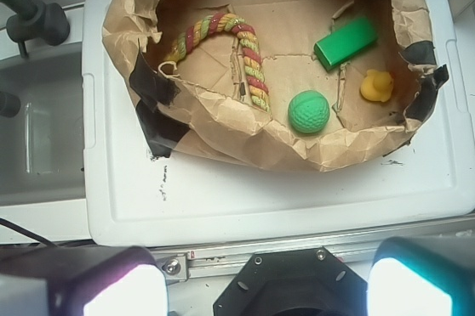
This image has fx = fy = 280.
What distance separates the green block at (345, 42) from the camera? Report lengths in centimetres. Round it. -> Approx. 28 cm.
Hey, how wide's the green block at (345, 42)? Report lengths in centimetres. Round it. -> Approx. 3 cm.
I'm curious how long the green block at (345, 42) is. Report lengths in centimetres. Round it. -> Approx. 7 cm.
